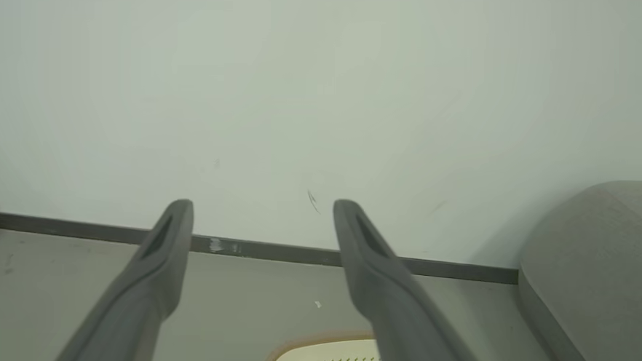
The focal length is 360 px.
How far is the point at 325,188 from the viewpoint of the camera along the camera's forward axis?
709mm

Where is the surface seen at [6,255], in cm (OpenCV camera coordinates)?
(-60.2, 14.9, 60.5)

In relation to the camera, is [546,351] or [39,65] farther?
[546,351]

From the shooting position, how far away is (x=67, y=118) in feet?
1.898

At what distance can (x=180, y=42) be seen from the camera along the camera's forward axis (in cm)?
52.5

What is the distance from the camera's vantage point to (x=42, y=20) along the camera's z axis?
48.2 cm

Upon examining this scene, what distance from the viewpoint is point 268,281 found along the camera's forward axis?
2.397 feet

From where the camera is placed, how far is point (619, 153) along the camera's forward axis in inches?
27.78

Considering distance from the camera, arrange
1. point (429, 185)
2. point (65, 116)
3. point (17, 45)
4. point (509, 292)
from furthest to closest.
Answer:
1. point (509, 292)
2. point (429, 185)
3. point (65, 116)
4. point (17, 45)

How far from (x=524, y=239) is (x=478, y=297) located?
0.157m

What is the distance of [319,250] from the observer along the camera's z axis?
2.625 ft

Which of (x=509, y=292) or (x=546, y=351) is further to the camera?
(x=509, y=292)

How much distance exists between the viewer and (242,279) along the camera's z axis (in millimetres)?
717

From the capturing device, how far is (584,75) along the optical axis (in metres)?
0.612

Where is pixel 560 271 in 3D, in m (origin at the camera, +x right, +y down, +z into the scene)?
(0.413, 0.157, 0.676)

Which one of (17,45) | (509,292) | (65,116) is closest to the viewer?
(17,45)

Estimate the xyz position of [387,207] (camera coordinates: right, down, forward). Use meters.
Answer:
(0.131, 0.054, 0.747)

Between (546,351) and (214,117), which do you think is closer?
(214,117)

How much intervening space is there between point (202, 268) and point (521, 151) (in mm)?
646

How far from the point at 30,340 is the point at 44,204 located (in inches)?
11.93

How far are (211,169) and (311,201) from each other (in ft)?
0.684

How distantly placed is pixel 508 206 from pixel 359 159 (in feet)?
1.070

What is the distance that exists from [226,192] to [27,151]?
39.7 centimetres
